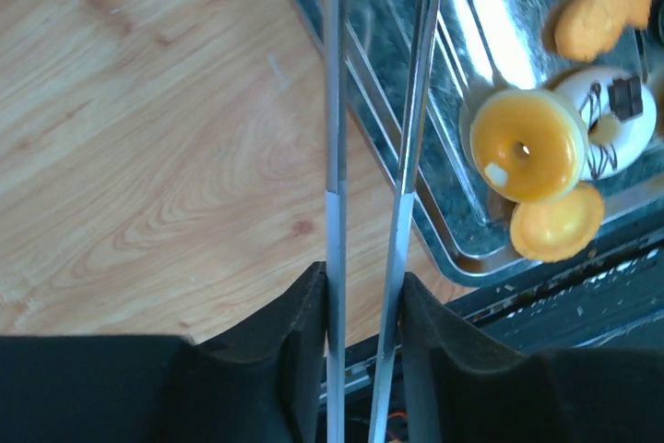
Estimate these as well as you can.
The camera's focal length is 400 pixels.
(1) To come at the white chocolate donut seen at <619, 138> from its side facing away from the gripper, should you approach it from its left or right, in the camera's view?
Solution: Right.
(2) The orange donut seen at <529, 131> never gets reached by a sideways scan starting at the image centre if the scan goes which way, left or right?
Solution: Left.
